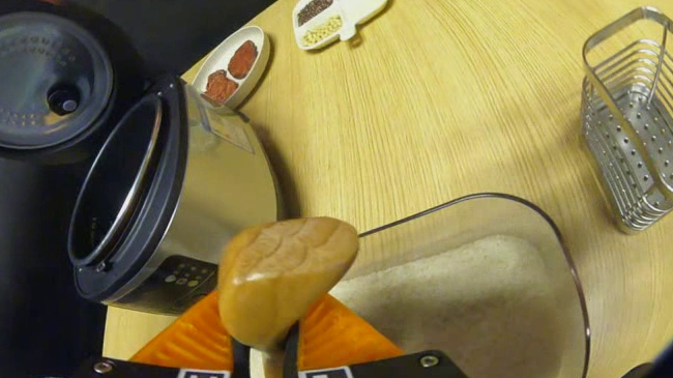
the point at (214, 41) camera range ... 692 millimetres
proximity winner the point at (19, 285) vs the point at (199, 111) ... the point at (199, 111)
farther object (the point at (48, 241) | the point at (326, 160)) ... the point at (48, 241)
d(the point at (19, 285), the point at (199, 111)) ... 1091 millimetres
